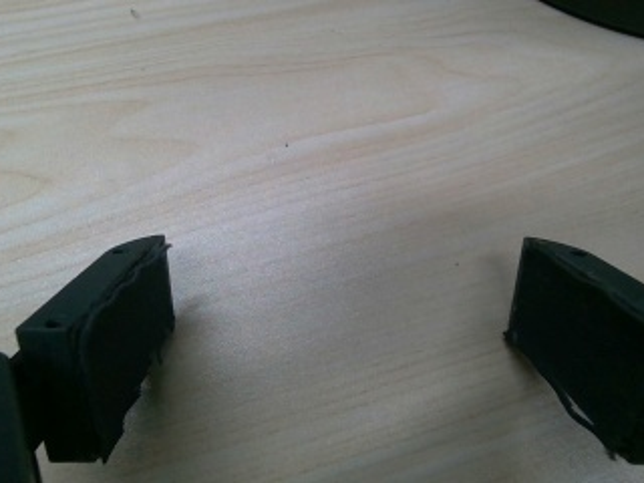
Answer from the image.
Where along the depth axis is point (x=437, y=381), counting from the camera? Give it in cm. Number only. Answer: 10.5
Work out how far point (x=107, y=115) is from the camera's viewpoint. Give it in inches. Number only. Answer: 5.5
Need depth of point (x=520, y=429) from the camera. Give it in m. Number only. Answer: 0.101
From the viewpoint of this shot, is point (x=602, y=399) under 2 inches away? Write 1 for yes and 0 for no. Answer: 0
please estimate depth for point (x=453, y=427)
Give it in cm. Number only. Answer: 10.1
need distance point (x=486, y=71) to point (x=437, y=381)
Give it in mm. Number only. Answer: 107
